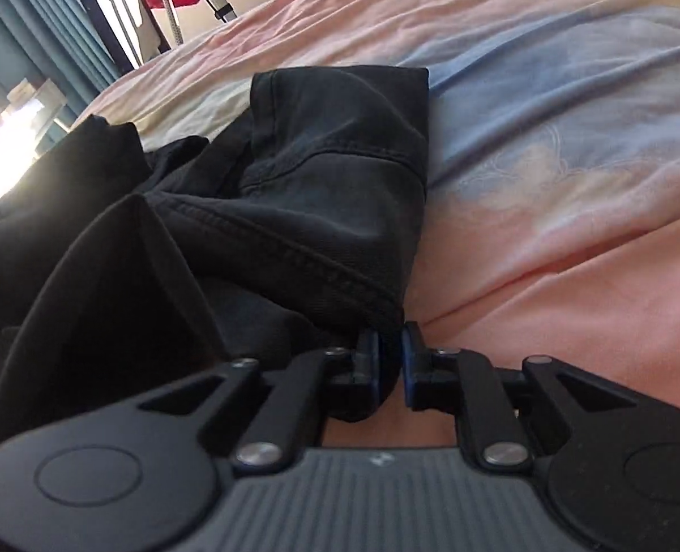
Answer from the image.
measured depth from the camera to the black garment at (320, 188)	18.7 centimeters
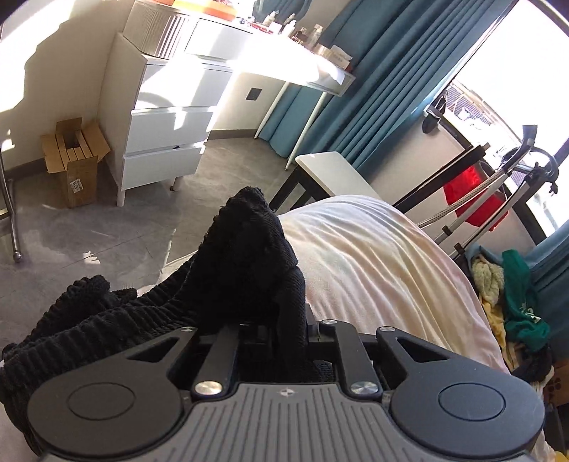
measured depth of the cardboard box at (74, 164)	70.8 centimeters
